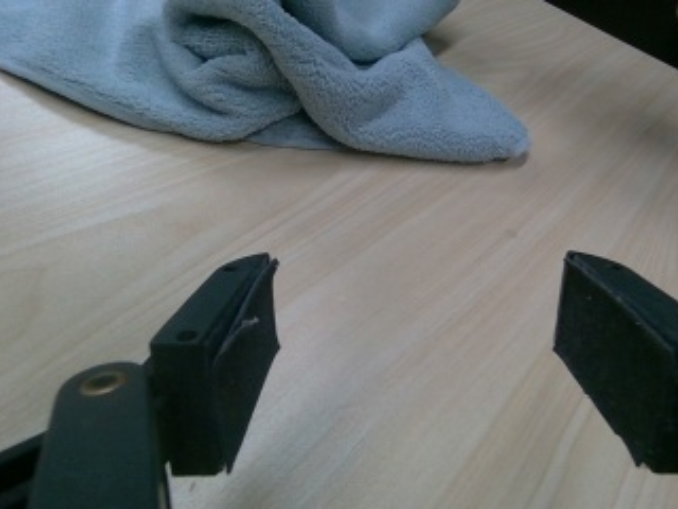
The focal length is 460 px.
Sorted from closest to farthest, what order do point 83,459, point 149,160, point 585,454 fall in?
point 83,459, point 585,454, point 149,160

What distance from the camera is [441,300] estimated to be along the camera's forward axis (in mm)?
192

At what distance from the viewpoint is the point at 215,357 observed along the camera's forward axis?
0.071m

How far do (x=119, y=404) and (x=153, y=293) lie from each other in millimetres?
112

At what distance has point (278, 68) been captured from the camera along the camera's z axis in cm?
21.8

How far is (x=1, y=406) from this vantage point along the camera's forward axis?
0.138 meters

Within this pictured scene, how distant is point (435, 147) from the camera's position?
0.246 metres

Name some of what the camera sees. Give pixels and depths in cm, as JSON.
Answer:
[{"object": "towel", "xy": [293, 73], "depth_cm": 21.0}]

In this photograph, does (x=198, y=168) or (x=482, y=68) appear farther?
(x=482, y=68)

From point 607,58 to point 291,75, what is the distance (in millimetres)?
372

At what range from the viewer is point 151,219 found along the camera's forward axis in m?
0.193

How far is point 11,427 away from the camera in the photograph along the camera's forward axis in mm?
135

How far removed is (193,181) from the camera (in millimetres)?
211

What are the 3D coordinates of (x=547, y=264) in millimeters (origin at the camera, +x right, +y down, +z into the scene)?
(103, 5, 218)

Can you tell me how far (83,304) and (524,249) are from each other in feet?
0.622

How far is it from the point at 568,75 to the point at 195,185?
334 millimetres

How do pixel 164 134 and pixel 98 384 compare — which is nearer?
pixel 98 384

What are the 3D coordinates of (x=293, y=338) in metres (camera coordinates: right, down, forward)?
(-0.016, 0.030, 0.168)
